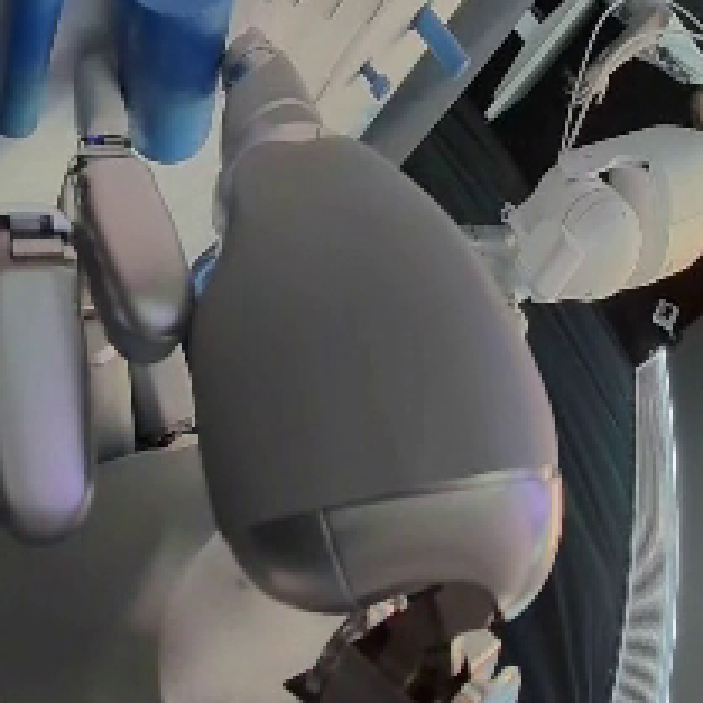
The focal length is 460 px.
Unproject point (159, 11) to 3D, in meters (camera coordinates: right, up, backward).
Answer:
(-0.040, 0.058, -0.079)

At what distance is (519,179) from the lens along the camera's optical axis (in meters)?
2.422

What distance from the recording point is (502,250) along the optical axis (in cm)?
43.2

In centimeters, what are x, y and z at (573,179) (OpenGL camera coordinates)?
(20.8, 10.8, -39.1)

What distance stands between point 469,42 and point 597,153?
7.27 inches

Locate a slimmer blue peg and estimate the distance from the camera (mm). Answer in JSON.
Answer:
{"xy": [28, 25], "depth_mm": 68}

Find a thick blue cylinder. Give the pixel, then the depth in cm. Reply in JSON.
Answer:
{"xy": [173, 35], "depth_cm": 8.5}

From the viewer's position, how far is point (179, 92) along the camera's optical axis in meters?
0.101

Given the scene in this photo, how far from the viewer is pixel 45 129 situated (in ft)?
0.375

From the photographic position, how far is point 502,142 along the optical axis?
2.391 metres

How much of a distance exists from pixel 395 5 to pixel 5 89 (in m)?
0.218

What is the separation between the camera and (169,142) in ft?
0.381

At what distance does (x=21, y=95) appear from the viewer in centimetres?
8.1

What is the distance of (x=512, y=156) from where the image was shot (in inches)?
94.25
